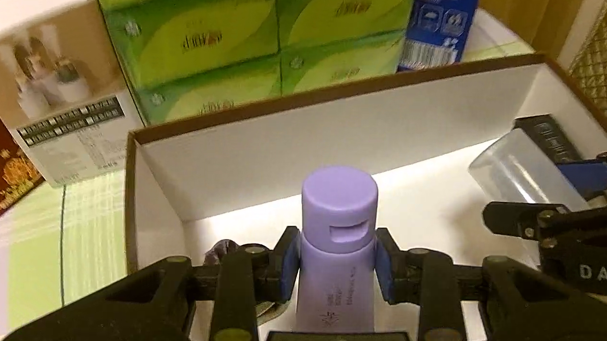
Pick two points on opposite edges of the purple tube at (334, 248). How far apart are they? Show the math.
Physical size: about 2.7 cm
Opposite edges: (300, 248), (374, 250)
Size in pixels = sqrt((374 - 300)^2 + (250 - 248)^2) = 74 px
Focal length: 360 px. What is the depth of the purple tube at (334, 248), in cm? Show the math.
Distance = focal length * physical size / size in pixels = 360 * 2.7 / 74 = 13.1 cm
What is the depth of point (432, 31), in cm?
36.7
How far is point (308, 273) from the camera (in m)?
0.129
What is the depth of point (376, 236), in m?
0.132
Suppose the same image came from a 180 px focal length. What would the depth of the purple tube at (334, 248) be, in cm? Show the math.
Distance = focal length * physical size / size in pixels = 180 * 2.7 / 74 = 6.6 cm
